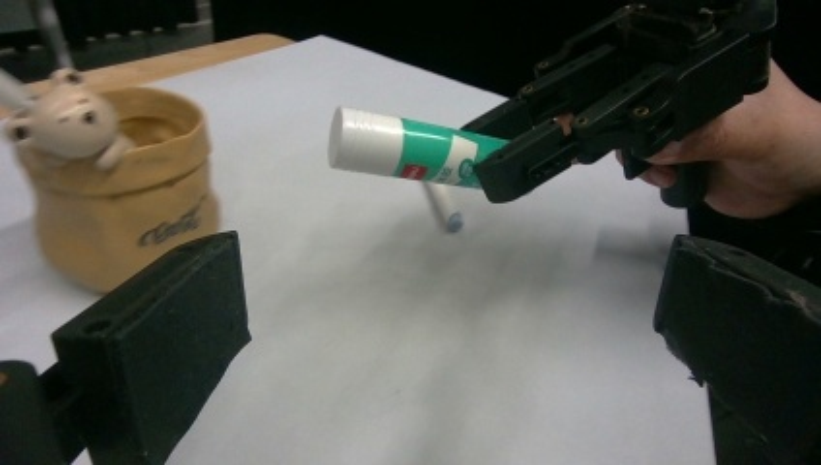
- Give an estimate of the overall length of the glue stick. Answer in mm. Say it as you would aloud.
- Sixty-two millimetres.
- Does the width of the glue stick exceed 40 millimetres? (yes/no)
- No.
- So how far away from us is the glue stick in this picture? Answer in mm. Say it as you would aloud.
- One hundred sixty-eight millimetres.
